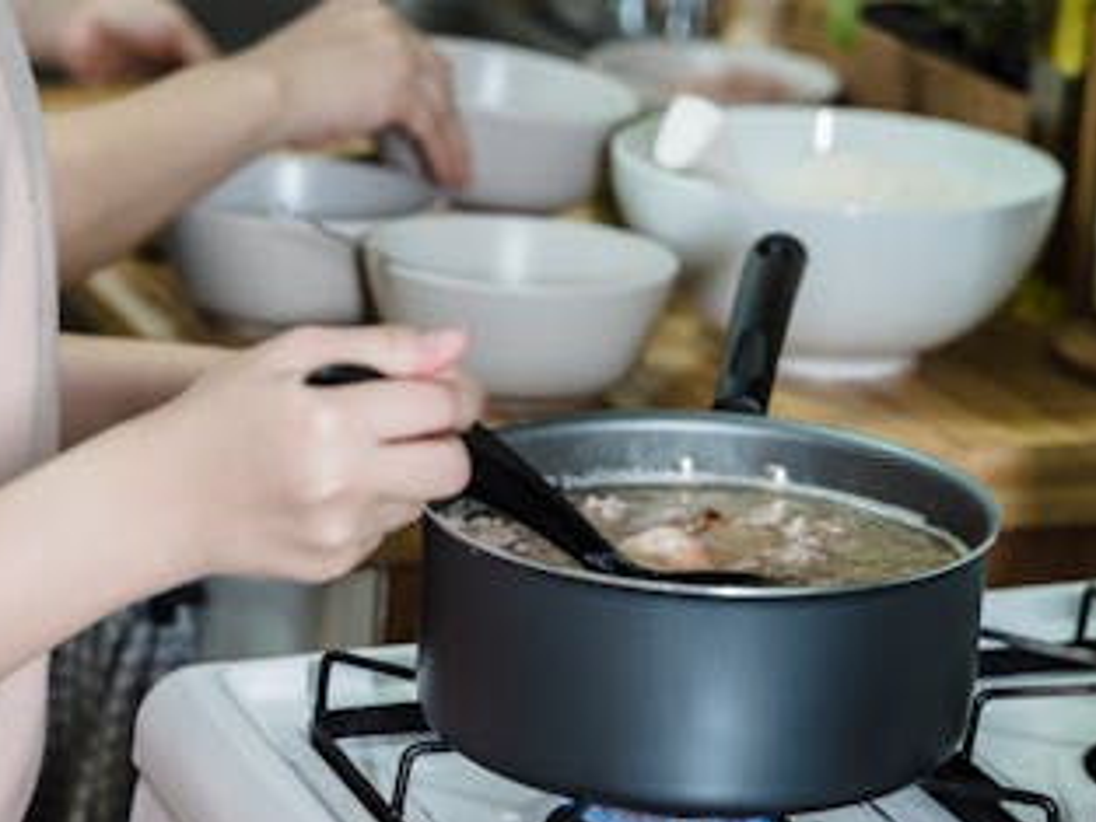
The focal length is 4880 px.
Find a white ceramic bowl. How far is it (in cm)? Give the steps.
Pixel: (852, 222)
Endpoints: (614, 197), (1041, 243)
Size in the image = √((1041 - 614)² + (243 - 197)²) = 429 px
Real size ≈ 19.5 cm
Depth = focal length · real size / size in the image = 4880 · 19.5 / 429 = 221.8 cm
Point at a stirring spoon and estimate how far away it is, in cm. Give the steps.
Pixel: (544, 501)
Endpoints: (313, 372), (768, 585)
Size in the image = √((768 - 313)² + (585 - 372)²) = 502 px
Real size ≈ 16.7 cm
Depth = focal length · real size / size in the image = 4880 · 16.7 / 502 = 162.3 cm
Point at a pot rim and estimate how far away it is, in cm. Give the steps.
Pixel: (740, 424)
Endpoints: (439, 501), (999, 508)
Size in the image = √((999 - 439)² + (508 - 501)²) = 560 px
Real size ≈ 19.9 cm
Depth = focal length · real size / size in the image = 4880 · 19.9 / 560 = 173.4 cm
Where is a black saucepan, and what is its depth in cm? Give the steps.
Pixel: (709, 648)
Endpoints: (421, 683), (982, 557)
Size in the image = √((982 - 421)² + (683 - 557)²) = 575 px
Real size ≈ 18.7 cm
Depth = focal length · real size / size in the image = 4880 · 18.7 / 575 = 158.7 cm
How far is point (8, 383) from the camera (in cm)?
174.4
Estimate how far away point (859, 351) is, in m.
2.201
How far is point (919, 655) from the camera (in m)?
1.593
